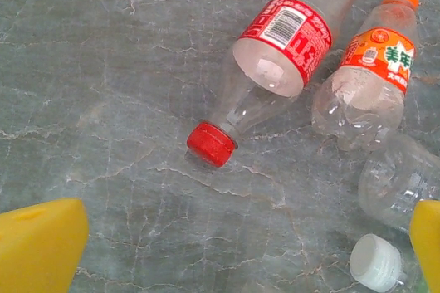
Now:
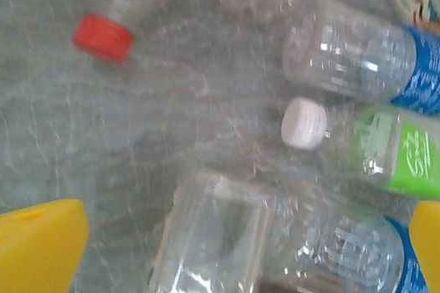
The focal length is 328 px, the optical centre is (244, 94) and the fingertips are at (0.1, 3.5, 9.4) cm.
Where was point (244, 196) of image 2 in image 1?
out of view
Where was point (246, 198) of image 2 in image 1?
out of view
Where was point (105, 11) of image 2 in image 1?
[219, 122]
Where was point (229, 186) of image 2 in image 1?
out of view
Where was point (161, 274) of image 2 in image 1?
out of view
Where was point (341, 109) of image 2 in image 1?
[413, 254]
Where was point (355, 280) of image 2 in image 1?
out of view
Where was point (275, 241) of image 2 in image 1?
out of view
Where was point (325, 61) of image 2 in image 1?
[409, 207]
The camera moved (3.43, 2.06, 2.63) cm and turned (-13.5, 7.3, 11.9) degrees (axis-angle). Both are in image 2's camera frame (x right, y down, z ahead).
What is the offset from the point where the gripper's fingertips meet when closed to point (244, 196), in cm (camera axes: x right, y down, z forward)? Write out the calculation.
In image 1: out of view, so can't triangulate
Depth by eye ~ 17.6 cm
Right of the camera = (x - centre x) * depth / focal length = (244 - 244) * 17.6 / 328 = 0.0 cm
Down from the camera = (y - centre y) * depth / focal length = (196 - 94) * 17.6 / 328 = 5.5 cm
From the fingertips = (right, down, depth) - fingertips = (0.0, 5.5, 17.6) - (0.1, 3.5, 9.4) = (-0.1, 2.0, 8.2) cm
Between the fingers? no
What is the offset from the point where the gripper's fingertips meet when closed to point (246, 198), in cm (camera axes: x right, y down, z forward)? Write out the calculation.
In image 1: out of view, so can't triangulate
Depth by eye ~ 17.6 cm
Right of the camera = (x - centre x) * depth / focal length = (246 - 244) * 17.6 / 328 = 0.1 cm
Down from the camera = (y - centre y) * depth / focal length = (198 - 94) * 17.6 / 328 = 5.6 cm
From the fingertips = (right, down, depth) - fingertips = (0.1, 5.6, 17.6) - (0.1, 3.5, 9.4) = (0.0, 2.1, 8.2) cm
Between the fingers? no
